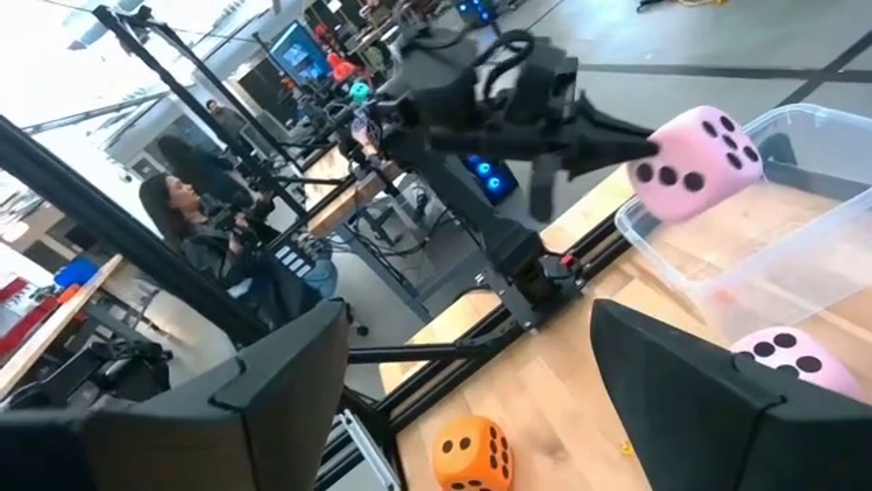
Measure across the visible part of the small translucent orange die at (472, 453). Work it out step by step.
True span: about 10.2 cm
Edge pixels: (432, 453), (510, 453)
Span in the image = 510 - 432 = 78 px
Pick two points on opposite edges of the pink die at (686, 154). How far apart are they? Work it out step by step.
True span: about 8.3 cm
Edge pixels: (667, 122), (715, 204)
Span in the image = sqrt((715 - 667)^2 + (204 - 122)^2) = 95 px
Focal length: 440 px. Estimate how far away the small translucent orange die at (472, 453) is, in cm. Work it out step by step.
Distance = focal length * true span / span in the image = 440 * 10.2 / 78 = 57.5 cm
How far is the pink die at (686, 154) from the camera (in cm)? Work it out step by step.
Distance = focal length * true span / span in the image = 440 * 8.3 / 95 = 38.4 cm
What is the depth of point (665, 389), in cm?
7.8
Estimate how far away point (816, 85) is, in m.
1.869
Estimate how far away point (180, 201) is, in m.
2.112
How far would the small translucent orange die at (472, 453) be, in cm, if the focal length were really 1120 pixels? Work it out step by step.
Distance = focal length * true span / span in the image = 1120 * 10.2 / 78 = 146.5 cm
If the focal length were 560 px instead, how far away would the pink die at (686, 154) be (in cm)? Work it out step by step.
Distance = focal length * true span / span in the image = 560 * 8.3 / 95 = 48.9 cm
